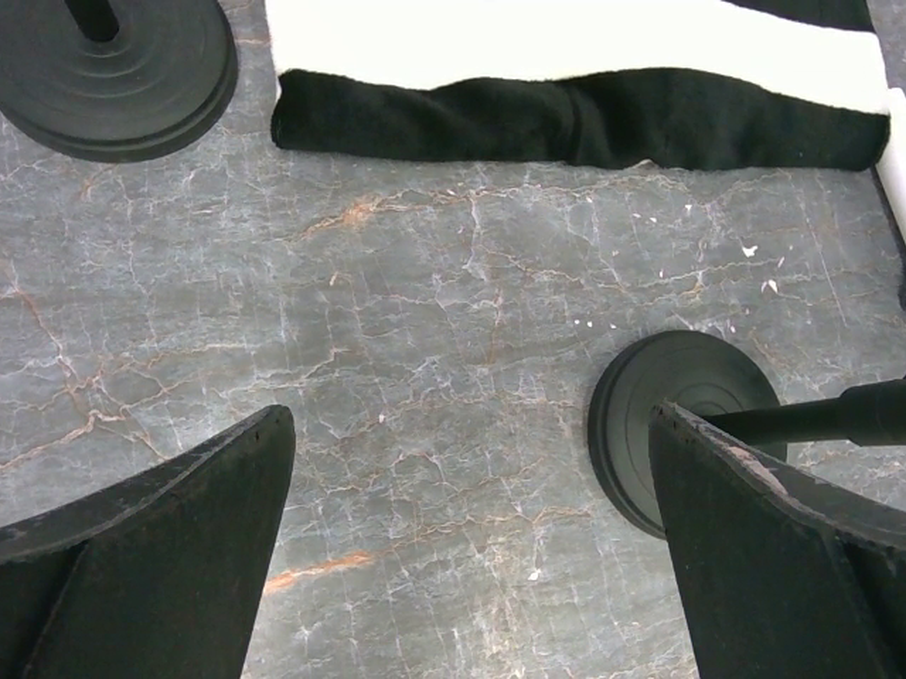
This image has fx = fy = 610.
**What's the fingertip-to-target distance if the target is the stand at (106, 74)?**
The fingertips are 25.0 cm from the stand at (106, 74).

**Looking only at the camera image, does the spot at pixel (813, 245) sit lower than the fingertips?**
No.

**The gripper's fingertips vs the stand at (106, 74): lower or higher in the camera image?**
The gripper's fingertips are lower in the camera image.

